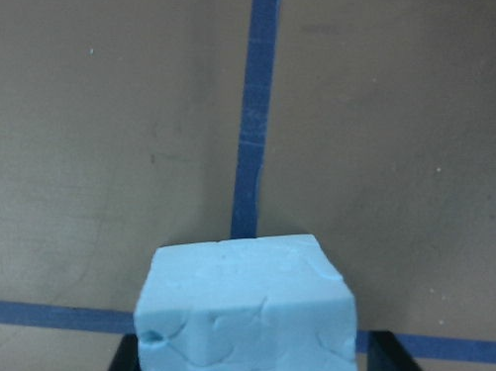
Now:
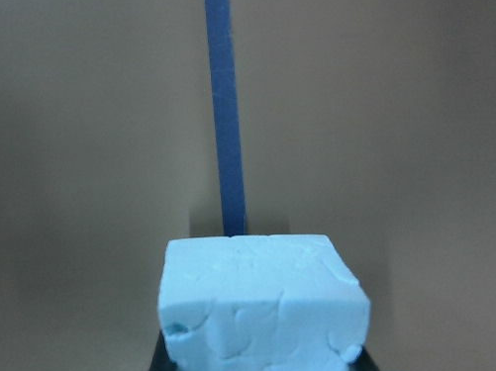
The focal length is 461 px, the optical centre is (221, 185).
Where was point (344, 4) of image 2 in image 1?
out of view
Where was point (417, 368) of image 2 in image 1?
out of view
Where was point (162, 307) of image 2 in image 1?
moved
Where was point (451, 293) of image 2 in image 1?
out of view
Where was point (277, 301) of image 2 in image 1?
moved
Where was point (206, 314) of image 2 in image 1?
moved
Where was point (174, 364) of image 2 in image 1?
on the gripper
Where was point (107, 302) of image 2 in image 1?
out of view
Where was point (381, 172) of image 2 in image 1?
out of view
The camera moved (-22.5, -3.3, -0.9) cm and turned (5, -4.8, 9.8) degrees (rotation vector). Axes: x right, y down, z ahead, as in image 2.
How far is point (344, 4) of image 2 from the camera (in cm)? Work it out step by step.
Match in image 1: out of view, so can't triangulate
Depth ≈ 18.2 cm
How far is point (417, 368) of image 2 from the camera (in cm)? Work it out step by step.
Match in image 1: out of view, so can't triangulate
Depth ≈ 19.7 cm
